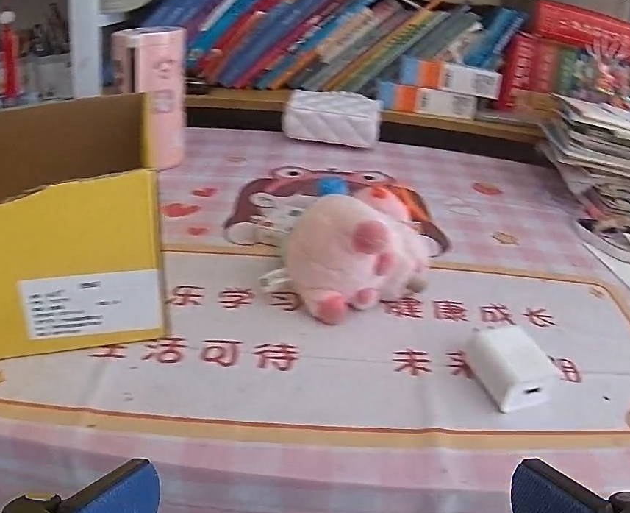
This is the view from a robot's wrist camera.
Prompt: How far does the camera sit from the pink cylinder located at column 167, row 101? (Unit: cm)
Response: Around 59.2 centimeters

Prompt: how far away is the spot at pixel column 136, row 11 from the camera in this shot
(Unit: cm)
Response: Around 80.2 centimeters

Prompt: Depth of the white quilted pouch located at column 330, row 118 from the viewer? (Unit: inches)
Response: Around 27.7 inches

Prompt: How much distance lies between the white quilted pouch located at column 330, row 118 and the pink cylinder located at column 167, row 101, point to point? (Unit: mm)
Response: Around 216 millimeters

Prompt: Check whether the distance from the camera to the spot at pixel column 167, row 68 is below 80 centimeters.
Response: Yes

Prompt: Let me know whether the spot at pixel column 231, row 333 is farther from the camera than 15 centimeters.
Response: Yes

